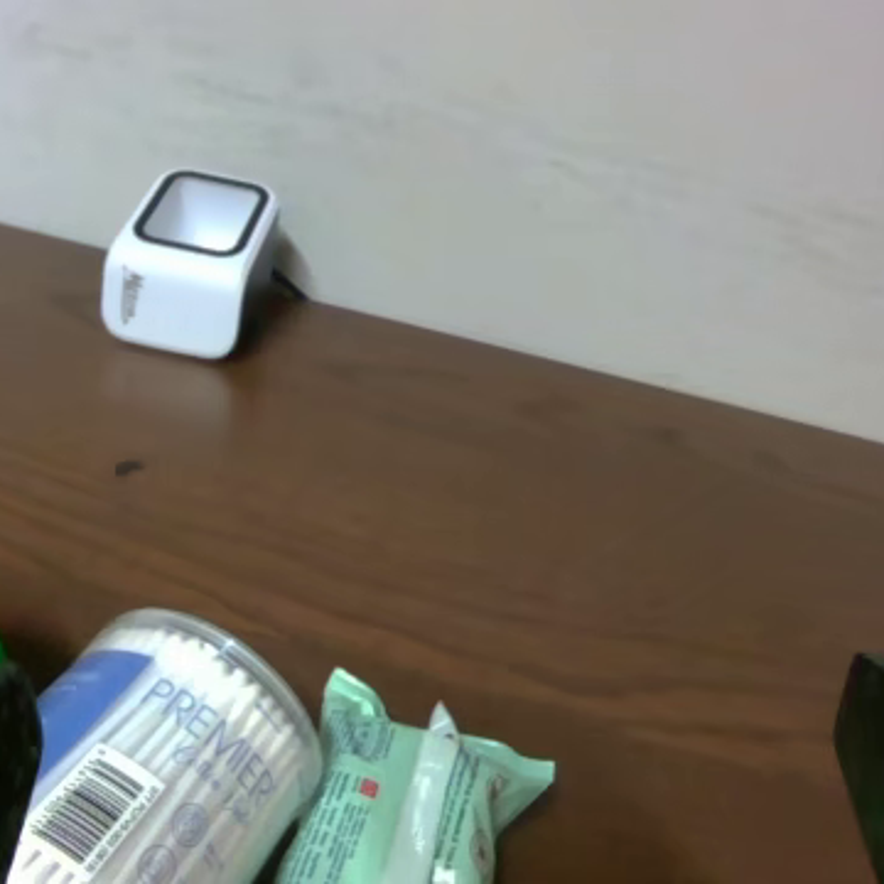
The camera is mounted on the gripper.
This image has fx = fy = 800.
Prompt: How far ahead, along the approach direction, is the cotton-swab tub at (180, 747) from the gripper fingers?
[A] 130 mm
[B] 72 mm
Response: [B] 72 mm

Prompt: Identify whether the white cube scanner at (192, 254) is left or right of the gripper in the image.
[A] right
[B] left
Response: [B] left

Prompt: The gripper needs to line up with the cotton-swab tub at (180, 747); what side-to-side move does that take?
[A] 59 mm to the left
[B] 59 mm to the right
Response: [A] 59 mm to the left

Prompt: The white cube scanner at (192, 254): how far in front of the fingers, along the direction the hand points?
[A] 423 mm
[B] 272 mm
Response: [A] 423 mm

Prompt: Measure how far the mint wipes pack at (426, 789) sits above or below the gripper's centerline in the wrist view.
[A] 124 mm up
[B] 124 mm down
Response: [B] 124 mm down

